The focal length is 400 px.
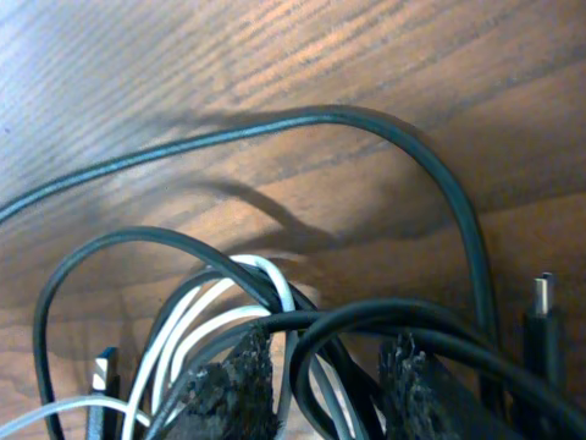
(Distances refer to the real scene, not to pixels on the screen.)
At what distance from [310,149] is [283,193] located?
0.02 meters

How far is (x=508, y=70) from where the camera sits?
0.308ft

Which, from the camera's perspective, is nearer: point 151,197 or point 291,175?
point 291,175

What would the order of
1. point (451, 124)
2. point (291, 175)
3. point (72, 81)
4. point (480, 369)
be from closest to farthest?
1. point (480, 369)
2. point (451, 124)
3. point (291, 175)
4. point (72, 81)

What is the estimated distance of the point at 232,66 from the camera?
0.14 meters

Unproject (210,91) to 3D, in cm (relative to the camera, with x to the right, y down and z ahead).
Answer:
(-3.1, -4.8, 14.9)

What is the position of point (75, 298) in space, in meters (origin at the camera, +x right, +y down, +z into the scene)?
(-0.101, 0.037, 0.189)

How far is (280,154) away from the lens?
0.13m

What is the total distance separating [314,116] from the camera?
0.401 feet

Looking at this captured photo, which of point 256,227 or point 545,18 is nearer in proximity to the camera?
point 545,18

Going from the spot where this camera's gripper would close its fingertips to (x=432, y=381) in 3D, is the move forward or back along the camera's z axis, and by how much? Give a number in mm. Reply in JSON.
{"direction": "back", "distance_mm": 29}

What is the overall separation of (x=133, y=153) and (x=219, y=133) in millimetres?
49

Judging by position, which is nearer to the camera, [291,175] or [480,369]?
[480,369]

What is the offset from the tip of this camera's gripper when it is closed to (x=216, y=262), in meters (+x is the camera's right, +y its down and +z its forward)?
(-0.028, -0.021, 0.030)

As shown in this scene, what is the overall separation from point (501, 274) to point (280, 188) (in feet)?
0.23

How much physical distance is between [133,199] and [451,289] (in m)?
0.13

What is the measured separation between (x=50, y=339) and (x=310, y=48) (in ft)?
0.60

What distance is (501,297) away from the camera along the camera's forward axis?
0.09 metres

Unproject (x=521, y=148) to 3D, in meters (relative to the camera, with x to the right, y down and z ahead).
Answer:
(0.055, -0.017, 0.091)

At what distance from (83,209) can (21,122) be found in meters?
0.08

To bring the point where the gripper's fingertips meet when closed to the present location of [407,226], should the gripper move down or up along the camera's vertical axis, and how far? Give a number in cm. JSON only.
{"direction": "up", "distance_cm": 3.3}

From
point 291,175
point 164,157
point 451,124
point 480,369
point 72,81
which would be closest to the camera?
point 480,369

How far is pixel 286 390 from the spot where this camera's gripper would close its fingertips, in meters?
0.02

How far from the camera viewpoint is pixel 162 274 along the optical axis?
0.516ft

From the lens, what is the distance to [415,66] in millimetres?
107

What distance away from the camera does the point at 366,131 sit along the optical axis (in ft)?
0.37

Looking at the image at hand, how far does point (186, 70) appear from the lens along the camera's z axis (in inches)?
6.17
